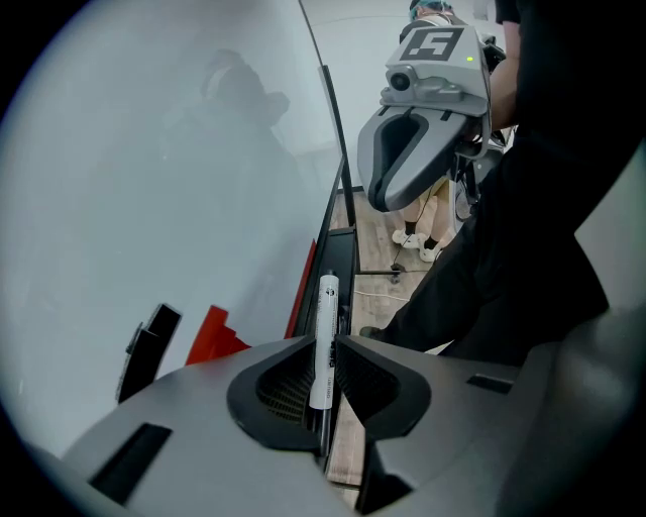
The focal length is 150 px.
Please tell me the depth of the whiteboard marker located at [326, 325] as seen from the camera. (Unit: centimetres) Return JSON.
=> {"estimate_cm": 11.0}
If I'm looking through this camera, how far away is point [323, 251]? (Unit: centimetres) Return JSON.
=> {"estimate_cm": 19.8}
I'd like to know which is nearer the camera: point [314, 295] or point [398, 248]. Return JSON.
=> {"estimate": "point [314, 295]"}
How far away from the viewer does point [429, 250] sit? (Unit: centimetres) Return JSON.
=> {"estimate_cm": 108.8}
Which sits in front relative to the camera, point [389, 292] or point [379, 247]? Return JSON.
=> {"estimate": "point [389, 292]"}
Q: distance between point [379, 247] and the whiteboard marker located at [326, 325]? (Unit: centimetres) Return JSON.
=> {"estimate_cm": 126.1}
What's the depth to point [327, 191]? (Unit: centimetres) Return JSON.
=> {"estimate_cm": 26.8}
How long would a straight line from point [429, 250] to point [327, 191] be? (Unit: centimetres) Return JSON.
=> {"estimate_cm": 117.8}
